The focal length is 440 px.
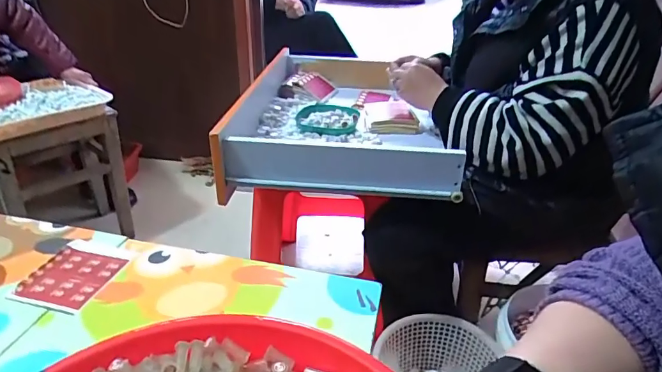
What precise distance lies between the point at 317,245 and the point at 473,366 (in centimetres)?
62.9

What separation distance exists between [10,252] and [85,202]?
46.13 inches

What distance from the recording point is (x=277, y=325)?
35.4cm

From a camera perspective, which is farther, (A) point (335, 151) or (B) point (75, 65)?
(B) point (75, 65)

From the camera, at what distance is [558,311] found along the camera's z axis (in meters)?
0.291

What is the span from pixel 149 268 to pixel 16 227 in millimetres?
198

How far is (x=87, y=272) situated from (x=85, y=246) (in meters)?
0.047

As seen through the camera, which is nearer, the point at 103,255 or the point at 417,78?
the point at 103,255

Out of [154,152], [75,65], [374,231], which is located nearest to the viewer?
[374,231]

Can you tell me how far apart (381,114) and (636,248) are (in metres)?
0.697

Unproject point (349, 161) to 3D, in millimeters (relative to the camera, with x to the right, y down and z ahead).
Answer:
(29, -39, 700)

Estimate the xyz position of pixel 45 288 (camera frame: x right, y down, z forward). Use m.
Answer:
(-0.286, 0.102, 0.439)

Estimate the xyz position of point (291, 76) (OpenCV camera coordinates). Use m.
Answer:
(-0.106, -0.292, 1.170)

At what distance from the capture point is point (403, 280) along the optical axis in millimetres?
847

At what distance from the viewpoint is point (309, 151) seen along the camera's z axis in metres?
0.705

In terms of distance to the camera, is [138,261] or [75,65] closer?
[138,261]

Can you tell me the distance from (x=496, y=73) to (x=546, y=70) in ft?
0.284

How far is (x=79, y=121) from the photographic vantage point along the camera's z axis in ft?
3.835

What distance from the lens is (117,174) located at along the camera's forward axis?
1307 millimetres

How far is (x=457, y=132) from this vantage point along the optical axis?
716mm

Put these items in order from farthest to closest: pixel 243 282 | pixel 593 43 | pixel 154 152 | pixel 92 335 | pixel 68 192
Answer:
pixel 154 152, pixel 68 192, pixel 593 43, pixel 243 282, pixel 92 335

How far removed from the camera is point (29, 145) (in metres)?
1.089

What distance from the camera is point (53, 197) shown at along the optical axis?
4.933 feet
